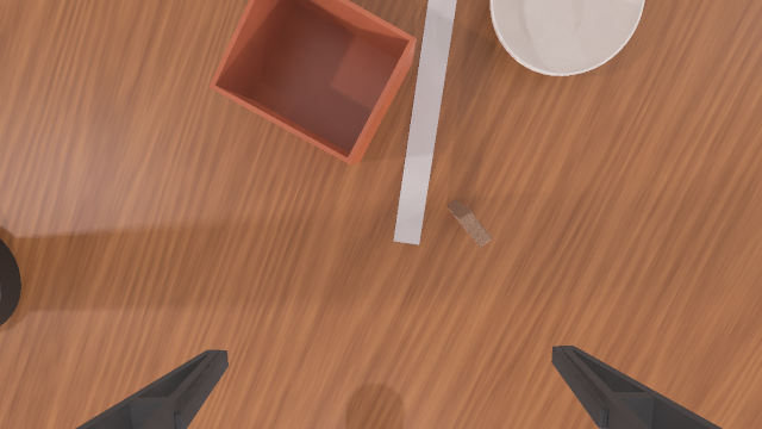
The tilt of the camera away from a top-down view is 8 degrees.
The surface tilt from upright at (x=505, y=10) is 51 degrees.
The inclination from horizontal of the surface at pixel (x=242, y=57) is 90 degrees.
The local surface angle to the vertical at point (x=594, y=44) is 47 degrees.
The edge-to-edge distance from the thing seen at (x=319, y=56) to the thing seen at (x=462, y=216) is 6.9 cm.
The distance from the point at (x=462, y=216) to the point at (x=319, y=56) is 14.8 cm.
